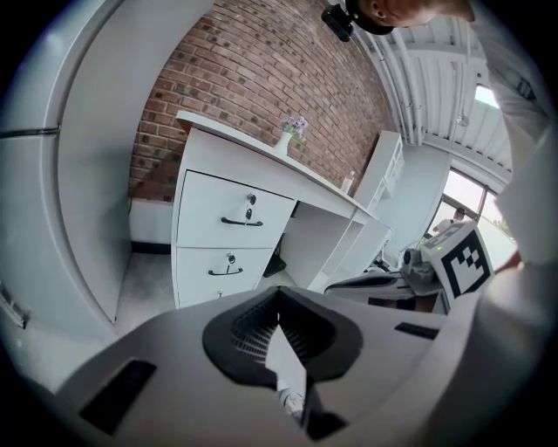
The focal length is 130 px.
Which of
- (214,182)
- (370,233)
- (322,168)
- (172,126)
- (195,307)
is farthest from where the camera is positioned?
(370,233)

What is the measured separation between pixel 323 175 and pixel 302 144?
39.8 cm

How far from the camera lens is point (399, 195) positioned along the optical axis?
192.5 centimetres

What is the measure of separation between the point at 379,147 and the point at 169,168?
2.147m

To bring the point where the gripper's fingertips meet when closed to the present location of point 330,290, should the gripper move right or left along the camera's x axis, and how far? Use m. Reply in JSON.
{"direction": "right", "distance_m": 0.056}

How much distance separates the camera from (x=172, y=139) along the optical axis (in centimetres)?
49.1

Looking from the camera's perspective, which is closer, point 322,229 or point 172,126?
point 172,126

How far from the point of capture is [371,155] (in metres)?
1.504

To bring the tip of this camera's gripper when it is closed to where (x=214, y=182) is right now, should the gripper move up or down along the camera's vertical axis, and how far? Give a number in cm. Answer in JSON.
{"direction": "up", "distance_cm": 14.0}

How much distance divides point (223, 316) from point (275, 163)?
1.032 ft

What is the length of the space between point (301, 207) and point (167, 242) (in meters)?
0.982

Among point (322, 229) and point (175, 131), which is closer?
point (175, 131)

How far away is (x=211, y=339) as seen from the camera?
43 mm

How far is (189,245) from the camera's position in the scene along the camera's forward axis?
28.5cm

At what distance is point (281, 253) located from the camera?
1.175 m

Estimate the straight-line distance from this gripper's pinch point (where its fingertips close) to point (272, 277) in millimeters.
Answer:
926

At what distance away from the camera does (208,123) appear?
151 mm

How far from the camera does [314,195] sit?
45.6 centimetres

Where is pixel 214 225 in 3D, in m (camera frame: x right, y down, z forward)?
(-0.152, 0.004, 0.297)

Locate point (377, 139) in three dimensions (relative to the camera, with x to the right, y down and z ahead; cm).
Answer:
(136.5, -117.6, 139.7)

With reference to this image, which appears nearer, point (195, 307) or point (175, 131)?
point (195, 307)

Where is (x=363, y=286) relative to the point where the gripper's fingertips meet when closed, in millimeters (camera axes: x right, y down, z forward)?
(88, 18, 18)

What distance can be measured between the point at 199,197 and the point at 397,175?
2.559m

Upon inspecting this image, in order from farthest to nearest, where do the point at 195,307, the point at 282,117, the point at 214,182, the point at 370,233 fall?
1. the point at 370,233
2. the point at 282,117
3. the point at 214,182
4. the point at 195,307

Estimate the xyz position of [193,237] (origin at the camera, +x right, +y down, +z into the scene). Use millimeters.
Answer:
(-200, 33, 281)

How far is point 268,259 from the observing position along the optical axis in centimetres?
48.0

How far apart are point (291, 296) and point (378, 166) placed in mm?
1920
